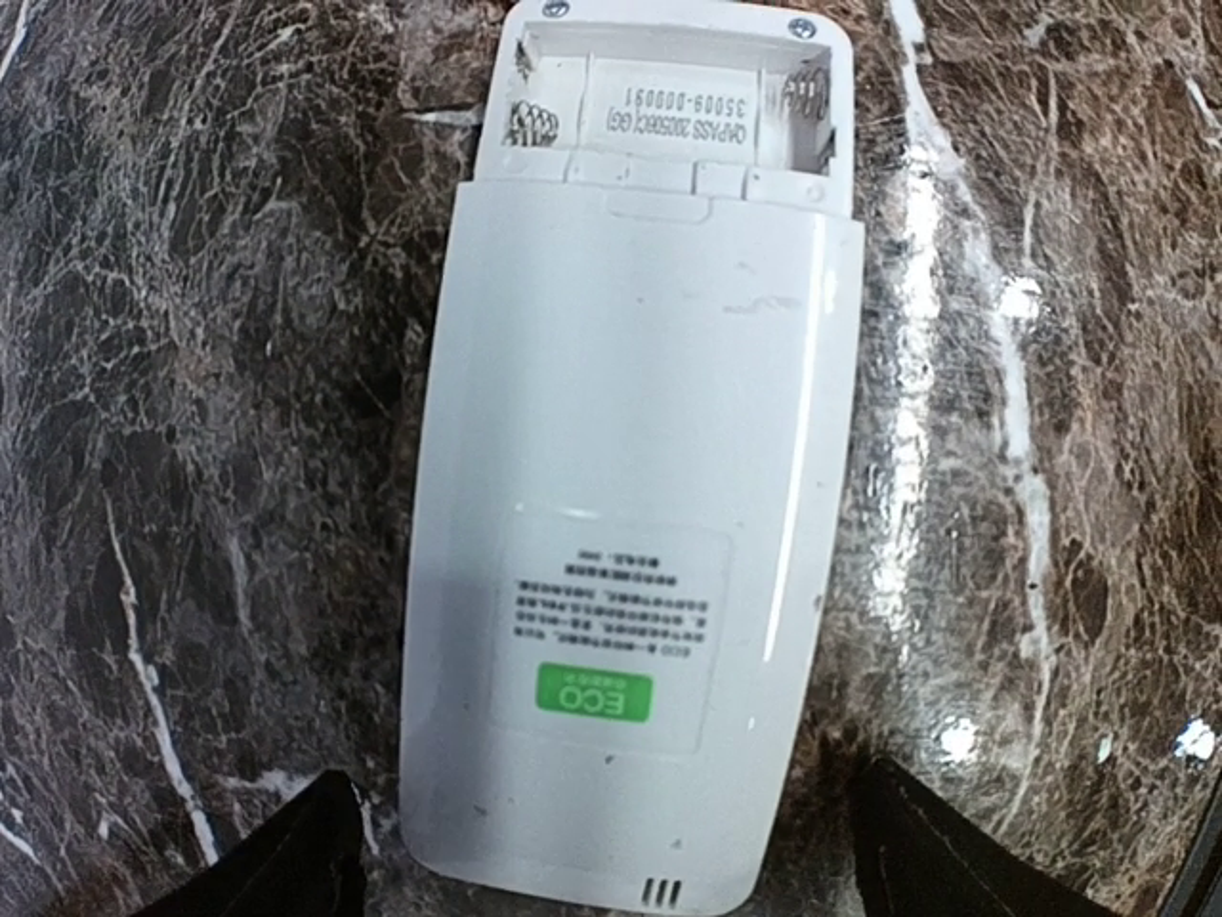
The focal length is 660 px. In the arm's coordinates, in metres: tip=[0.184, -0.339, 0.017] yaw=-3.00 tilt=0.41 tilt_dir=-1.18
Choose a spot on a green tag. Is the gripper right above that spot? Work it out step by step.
Green tag: pixel (566, 688)
Spot straight below the gripper: (610, 808)
Gap right in the picture ≈ -0.005 m
Gap up in the picture ≈ 0.025 m
Picture right, in the arm's axes = (cos(yaw), sin(yaw)) = (cos(-3.00), sin(-3.00)) = (-0.990, -0.141)
Picture up, in the arm's axes = (-sin(yaw), cos(yaw)) = (0.141, -0.990)
Move = gap right × picture right + gap up × picture up = -0.005 × (-0.990, -0.141) + 0.025 × (0.141, -0.990) = (0.008, -0.024) m
New position = tip + move = (0.184, -0.339) + (0.008, -0.024) = (0.192, -0.363) m
Distance to move = √(0.008² + (-0.024)²) = 0.025 m
Lined up (within 0.02 m)? 0.025 ≥ 0.02, so no
